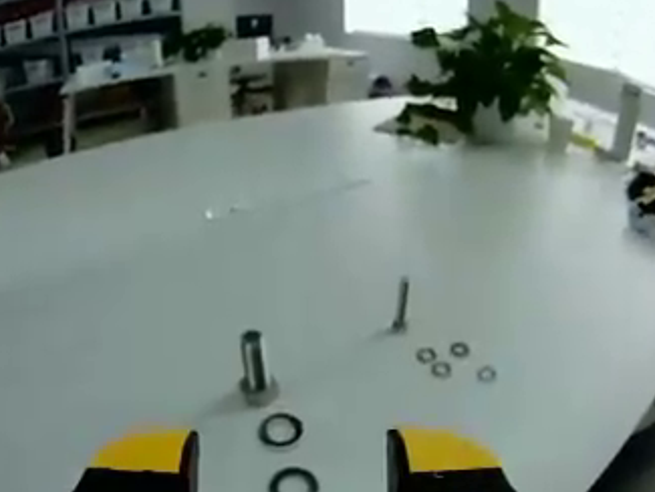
Which of point (621, 132) and point (123, 59) is the camera farther from?
point (123, 59)
How far is point (51, 333) away from point (246, 146)? Use cm. Leave out the unit.
66.2
Give me the range from the camera to point (525, 216). Use cm. Leave out the unit.
65.2
How far does point (420, 136) sit from point (621, 132)? Use cm. Leave out the unit.
64.3
Depth of point (246, 146) from the viewer? Use cm. Leave out the unit.
95.4
Which one is farther, camera-wise: point (619, 21) or point (51, 333)?
point (619, 21)
What's the depth of point (420, 136) in this frame? Use cm. Leave out the unit.
92.4
Point (123, 59) and point (525, 216): distance? Use cm. Leave out the unit.
333.8
